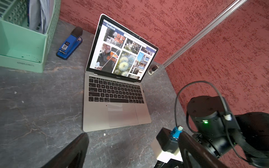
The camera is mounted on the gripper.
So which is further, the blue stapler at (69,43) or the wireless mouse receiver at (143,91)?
The wireless mouse receiver
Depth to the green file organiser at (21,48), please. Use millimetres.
280 mm
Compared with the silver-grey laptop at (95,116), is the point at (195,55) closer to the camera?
No
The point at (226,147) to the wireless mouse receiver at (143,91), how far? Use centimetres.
38.2 cm
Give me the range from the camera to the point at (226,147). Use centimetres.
19.8 cm
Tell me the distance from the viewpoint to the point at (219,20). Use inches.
26.1 in
